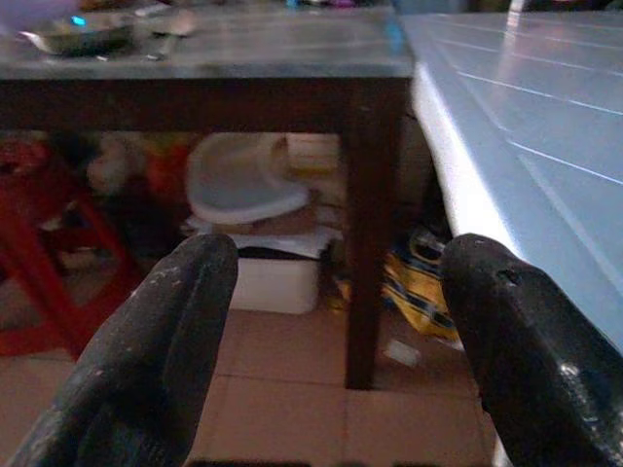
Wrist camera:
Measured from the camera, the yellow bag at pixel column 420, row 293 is 857 mm away.
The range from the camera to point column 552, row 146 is 232 mm.
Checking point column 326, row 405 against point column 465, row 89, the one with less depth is point column 465, row 89.
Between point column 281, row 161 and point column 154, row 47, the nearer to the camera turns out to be point column 154, row 47.
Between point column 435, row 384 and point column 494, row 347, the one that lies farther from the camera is point column 435, row 384.
